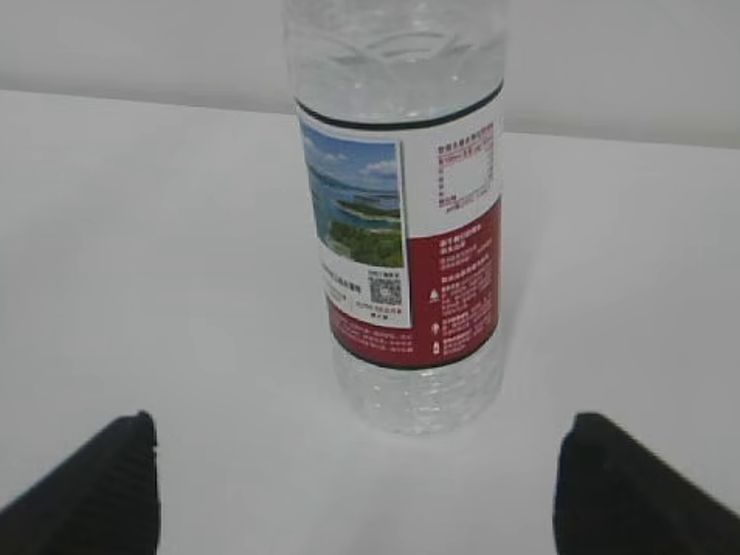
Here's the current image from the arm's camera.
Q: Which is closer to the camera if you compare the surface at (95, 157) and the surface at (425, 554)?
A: the surface at (425, 554)
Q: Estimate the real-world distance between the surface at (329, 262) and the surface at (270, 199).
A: about 190 millimetres
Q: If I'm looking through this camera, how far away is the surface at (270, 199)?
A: about 430 millimetres
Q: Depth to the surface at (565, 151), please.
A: about 444 millimetres
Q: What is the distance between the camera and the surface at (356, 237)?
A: about 232 millimetres
